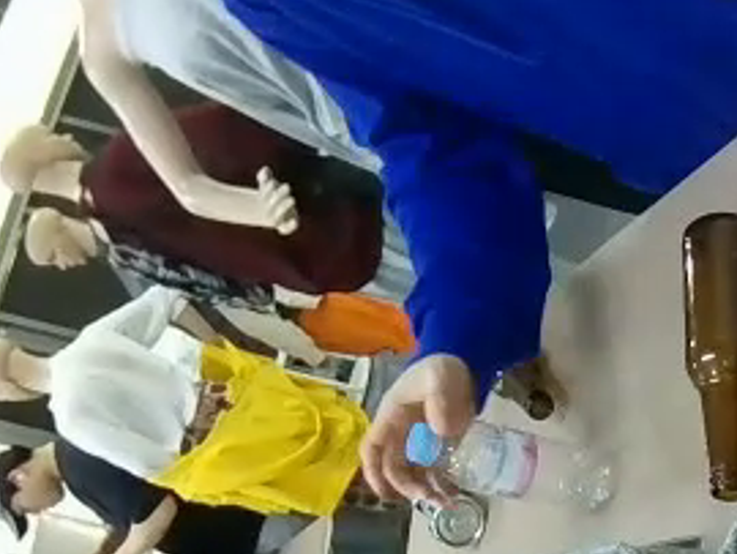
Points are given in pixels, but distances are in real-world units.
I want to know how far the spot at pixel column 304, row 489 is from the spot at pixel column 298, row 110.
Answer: Roughly 57.1 in.
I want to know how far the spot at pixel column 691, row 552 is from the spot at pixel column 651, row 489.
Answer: Roughly 6.4 in.
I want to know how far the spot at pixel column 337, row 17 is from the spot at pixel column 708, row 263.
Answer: Roughly 13.5 in.
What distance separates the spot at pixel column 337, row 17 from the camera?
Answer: Maybe 30.0 in.
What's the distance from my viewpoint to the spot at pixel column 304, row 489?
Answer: Roughly 101.9 in from the viewpoint.
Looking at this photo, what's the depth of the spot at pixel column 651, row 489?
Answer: Depth: 27.9 in.
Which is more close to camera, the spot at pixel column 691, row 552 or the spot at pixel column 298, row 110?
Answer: The spot at pixel column 691, row 552 sits closer.
